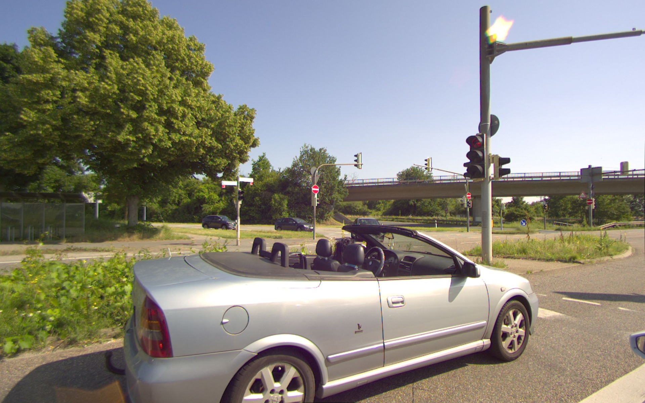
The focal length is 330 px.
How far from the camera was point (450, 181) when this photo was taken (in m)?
52.5

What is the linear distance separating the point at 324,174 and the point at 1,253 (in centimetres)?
3841

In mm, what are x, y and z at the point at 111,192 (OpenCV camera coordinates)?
(-19897, -992, 30795)

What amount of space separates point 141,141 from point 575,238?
19.3 m

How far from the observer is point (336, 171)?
50609 millimetres

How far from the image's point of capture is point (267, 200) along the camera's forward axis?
49898mm

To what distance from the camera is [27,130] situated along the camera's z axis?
1592 centimetres

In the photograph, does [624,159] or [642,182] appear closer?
[624,159]

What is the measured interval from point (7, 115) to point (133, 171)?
6.86 m

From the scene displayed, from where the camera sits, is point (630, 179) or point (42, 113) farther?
point (630, 179)

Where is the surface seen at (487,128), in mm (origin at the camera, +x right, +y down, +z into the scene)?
(4363, -1950, 8879)

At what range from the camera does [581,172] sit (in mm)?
36552

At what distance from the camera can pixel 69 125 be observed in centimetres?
1709

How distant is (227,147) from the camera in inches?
794

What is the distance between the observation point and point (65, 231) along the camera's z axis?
64.9 ft

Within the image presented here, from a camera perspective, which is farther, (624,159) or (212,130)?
(624,159)

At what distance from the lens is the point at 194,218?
54.1 m

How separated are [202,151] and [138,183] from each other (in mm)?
5406

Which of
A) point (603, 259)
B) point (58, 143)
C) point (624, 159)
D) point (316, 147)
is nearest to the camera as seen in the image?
point (603, 259)

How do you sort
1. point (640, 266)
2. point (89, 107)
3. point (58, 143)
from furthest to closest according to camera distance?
point (58, 143) → point (89, 107) → point (640, 266)

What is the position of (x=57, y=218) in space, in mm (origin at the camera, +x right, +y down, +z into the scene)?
(-18027, 932, 22334)

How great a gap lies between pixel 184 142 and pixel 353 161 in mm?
12266

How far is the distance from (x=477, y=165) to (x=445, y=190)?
50.1 m
